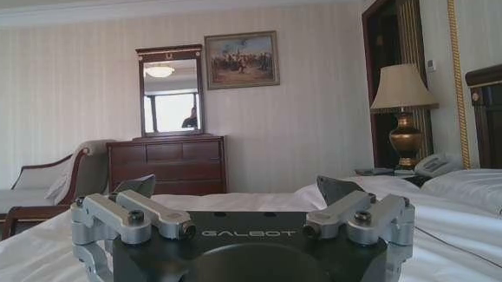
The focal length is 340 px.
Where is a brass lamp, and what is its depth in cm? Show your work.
Location: (402, 90)
Edge pixels: (385, 67), (421, 142)
Size in the image = √((421 - 385)² + (142 - 67)²) = 83 px
True size ≈ 56.6 cm
Distance = focal length × true size / size in the image = 340 × 56.6 / 83 = 231.9 cm
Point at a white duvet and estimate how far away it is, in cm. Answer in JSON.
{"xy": [30, 271], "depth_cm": 86.0}
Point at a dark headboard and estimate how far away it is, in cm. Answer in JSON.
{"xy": [483, 81], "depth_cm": 176.1}
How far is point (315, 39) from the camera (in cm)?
368.3
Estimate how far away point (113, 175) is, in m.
3.261
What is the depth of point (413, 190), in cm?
126.1
